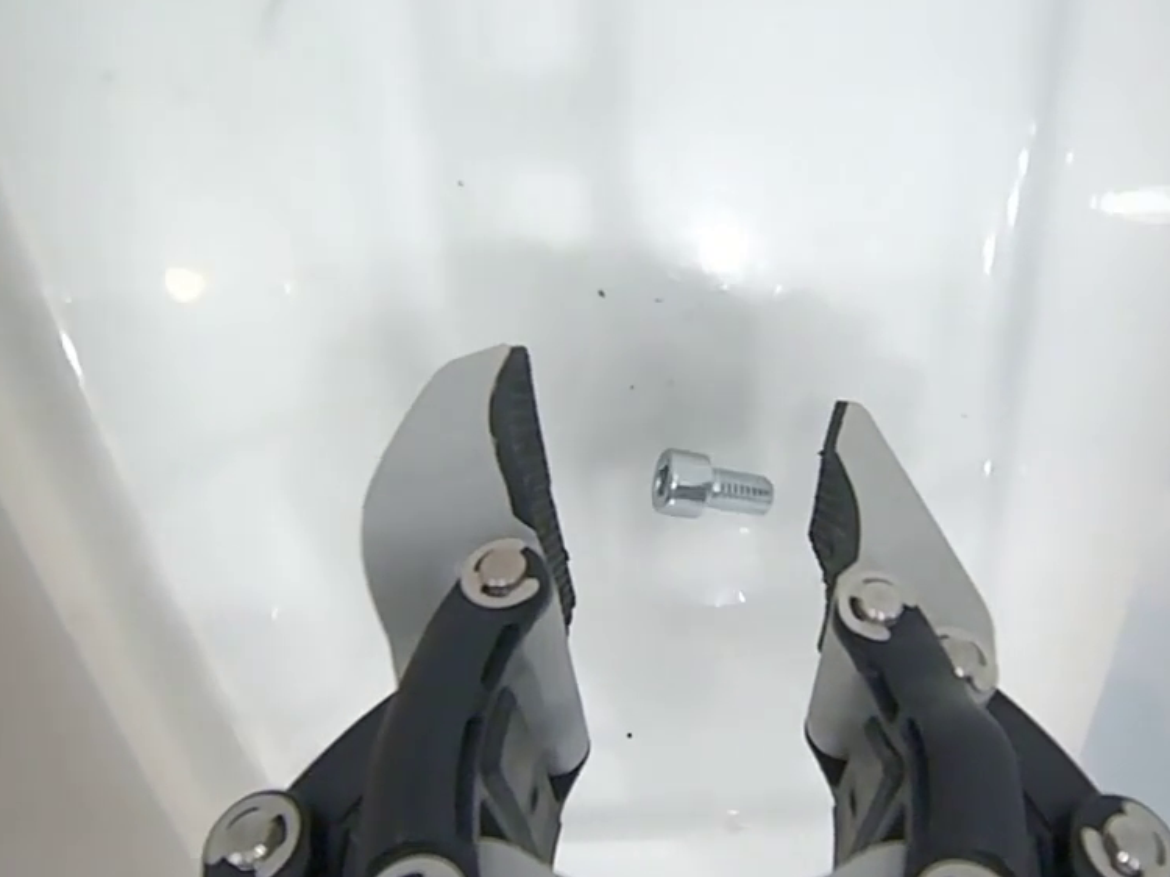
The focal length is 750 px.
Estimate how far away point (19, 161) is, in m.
0.12
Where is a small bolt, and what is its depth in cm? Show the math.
Pixel: (715, 489)
Opposite edges: (652, 482), (771, 482)
Span in the image = 771 - 652 = 119 px
Physical span ≈ 2.4 cm
Distance from the camera = focal length × physical span / span in the image = 750 × 2.4 / 119 = 15.1 cm
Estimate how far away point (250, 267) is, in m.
0.13
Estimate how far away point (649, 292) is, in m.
0.13
